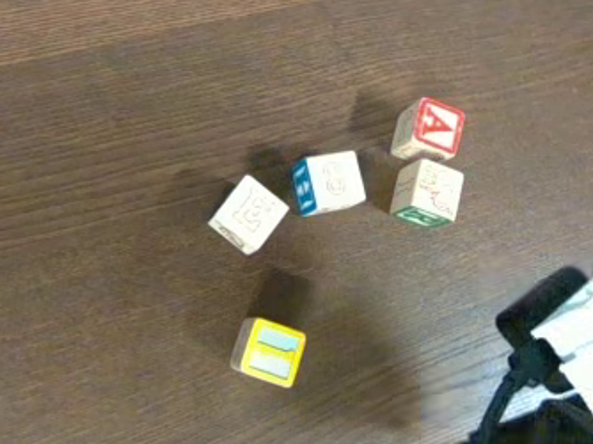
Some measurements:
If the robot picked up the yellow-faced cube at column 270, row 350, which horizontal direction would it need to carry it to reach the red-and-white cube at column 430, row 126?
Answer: right
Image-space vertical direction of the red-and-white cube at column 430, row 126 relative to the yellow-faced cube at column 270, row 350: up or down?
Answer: up
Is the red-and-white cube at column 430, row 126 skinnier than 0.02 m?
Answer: nope
